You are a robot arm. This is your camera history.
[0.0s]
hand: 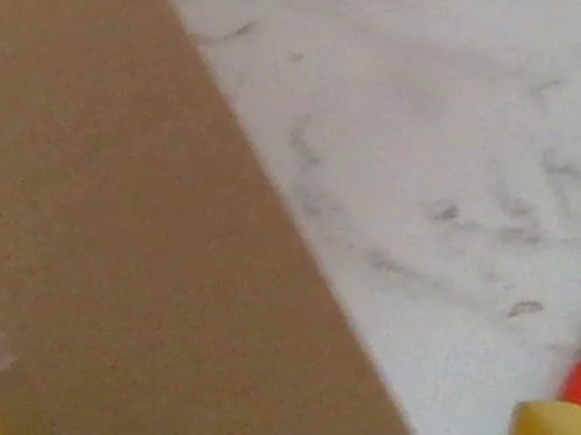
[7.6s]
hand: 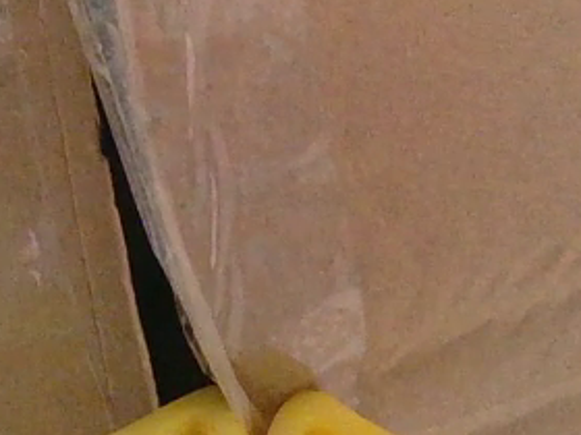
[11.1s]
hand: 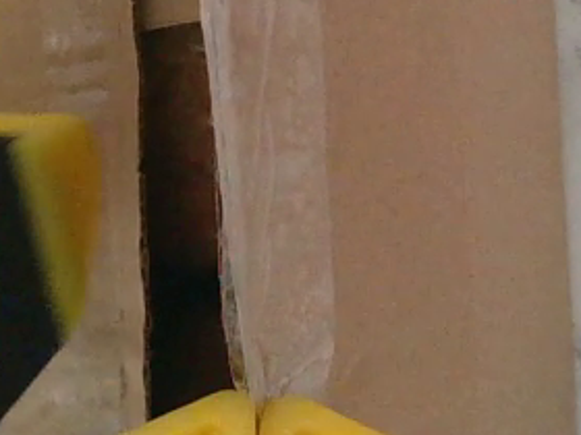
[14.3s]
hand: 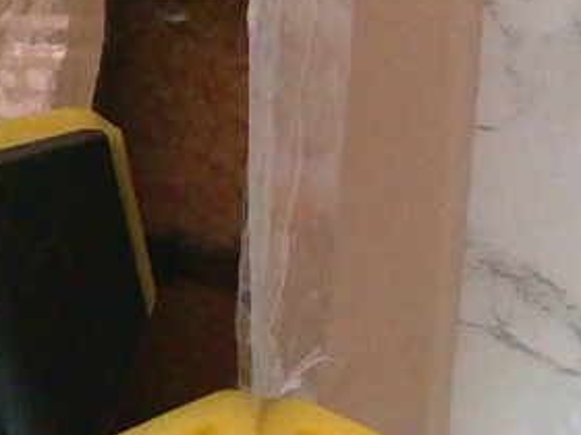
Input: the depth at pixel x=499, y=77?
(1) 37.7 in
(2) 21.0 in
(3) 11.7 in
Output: (3)
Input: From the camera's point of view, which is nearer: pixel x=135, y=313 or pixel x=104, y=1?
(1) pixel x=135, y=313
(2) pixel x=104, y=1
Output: (1)
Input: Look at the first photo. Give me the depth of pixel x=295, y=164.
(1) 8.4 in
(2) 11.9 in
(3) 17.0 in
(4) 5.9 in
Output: (2)
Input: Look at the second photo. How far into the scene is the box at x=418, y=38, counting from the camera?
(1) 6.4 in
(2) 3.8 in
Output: (2)
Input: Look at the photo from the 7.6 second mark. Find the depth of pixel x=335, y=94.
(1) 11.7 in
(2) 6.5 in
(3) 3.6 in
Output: (3)
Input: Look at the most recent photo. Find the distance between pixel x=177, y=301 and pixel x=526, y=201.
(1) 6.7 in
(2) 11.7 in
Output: (1)
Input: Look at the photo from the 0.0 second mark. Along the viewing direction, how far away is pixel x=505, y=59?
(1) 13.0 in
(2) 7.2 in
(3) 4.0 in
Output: (1)
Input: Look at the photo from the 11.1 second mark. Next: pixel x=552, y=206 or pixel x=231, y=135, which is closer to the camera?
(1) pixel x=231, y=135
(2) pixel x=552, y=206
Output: (1)
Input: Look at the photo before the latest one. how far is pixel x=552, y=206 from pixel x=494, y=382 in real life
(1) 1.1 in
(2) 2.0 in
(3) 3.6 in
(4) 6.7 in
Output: (3)
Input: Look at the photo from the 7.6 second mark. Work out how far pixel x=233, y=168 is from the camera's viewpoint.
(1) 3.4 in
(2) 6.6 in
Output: (1)
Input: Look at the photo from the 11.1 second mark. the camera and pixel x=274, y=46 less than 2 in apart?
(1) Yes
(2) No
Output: (2)
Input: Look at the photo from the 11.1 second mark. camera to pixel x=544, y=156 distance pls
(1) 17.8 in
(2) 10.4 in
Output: (2)
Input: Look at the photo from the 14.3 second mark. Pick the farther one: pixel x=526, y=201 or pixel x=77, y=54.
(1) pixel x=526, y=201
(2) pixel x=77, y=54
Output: (1)
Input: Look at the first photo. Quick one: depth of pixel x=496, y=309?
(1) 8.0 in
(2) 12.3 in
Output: (2)
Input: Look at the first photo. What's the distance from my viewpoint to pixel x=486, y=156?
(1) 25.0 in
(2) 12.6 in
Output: (2)
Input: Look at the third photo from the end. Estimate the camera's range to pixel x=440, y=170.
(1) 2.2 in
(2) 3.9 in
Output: (2)
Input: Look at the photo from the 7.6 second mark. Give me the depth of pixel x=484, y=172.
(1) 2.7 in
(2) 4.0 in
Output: (2)
